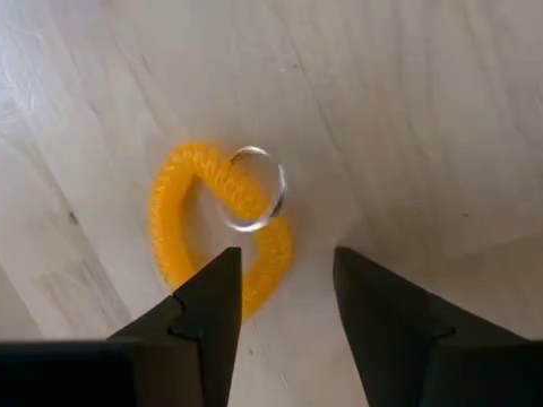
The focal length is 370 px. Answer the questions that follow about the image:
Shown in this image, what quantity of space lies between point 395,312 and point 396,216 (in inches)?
1.26

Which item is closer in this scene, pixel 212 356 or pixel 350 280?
pixel 212 356

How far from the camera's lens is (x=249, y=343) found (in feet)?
0.39

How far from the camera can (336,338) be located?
110 mm

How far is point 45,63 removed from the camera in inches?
4.28

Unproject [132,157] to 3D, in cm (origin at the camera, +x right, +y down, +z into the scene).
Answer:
(-4.2, -1.4, 11.0)

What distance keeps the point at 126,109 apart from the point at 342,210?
2.71 inches

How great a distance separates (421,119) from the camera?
88 mm

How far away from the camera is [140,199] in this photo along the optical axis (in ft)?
0.37

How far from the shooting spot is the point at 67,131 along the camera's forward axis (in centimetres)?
11.3

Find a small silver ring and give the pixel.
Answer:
(255, 185)

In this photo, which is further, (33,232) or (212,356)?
(33,232)

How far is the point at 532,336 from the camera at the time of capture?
9.6cm

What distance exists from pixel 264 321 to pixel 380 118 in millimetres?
69

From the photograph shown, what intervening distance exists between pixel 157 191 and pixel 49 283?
6.4 cm

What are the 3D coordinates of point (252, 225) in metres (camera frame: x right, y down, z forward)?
(-0.005, 0.006, 0.104)

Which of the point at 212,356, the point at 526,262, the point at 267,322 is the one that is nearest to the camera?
the point at 212,356

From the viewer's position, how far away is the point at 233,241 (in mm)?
109
